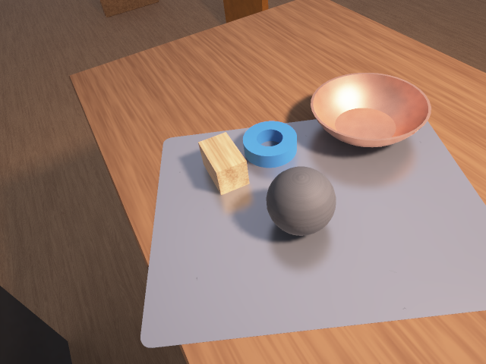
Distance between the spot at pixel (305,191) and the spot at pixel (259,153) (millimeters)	119
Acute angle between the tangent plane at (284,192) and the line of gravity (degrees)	54
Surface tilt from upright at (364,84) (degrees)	33
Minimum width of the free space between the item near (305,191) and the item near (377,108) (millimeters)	70
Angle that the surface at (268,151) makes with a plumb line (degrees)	90
